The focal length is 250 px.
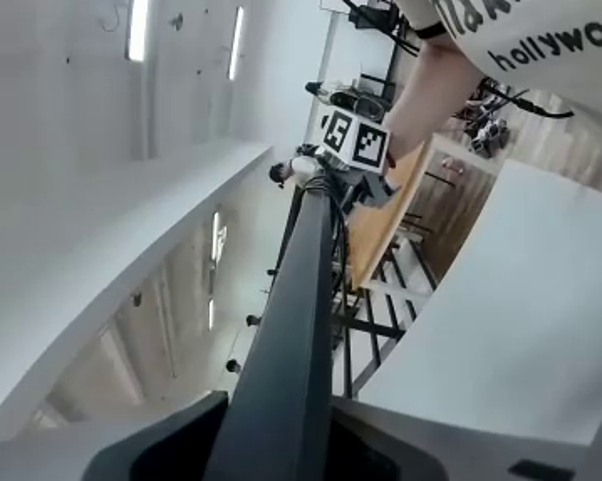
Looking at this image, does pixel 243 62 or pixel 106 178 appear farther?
pixel 243 62

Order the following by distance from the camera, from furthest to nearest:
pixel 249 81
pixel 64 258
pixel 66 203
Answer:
pixel 249 81 → pixel 66 203 → pixel 64 258

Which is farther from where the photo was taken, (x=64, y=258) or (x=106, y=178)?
(x=106, y=178)

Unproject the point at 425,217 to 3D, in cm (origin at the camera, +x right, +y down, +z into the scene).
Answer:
(112.8, -22.7, 226.2)

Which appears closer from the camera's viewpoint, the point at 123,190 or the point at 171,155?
the point at 123,190

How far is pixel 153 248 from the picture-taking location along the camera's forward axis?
4.837 feet

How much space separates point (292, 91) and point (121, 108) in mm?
2671

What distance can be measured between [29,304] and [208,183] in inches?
76.98

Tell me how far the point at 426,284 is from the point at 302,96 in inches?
139.27

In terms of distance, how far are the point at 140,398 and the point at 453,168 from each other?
19.156ft

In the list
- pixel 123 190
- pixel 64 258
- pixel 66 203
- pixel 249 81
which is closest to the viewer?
pixel 64 258

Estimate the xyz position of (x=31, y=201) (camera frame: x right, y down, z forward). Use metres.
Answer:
(-2.148, -0.397, 1.377)

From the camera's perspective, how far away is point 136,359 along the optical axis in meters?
3.46

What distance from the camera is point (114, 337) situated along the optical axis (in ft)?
9.19

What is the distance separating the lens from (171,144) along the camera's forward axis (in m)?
3.10

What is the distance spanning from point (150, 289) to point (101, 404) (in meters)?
2.09

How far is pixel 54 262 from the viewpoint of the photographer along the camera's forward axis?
1.06 metres

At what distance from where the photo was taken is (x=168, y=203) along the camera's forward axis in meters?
1.95

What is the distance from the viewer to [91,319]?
94.8cm

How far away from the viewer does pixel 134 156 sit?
2584mm

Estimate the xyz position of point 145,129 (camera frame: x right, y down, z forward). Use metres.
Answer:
(-1.726, -1.327, 2.486)

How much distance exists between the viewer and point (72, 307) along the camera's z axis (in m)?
0.88

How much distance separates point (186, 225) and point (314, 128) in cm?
312.4
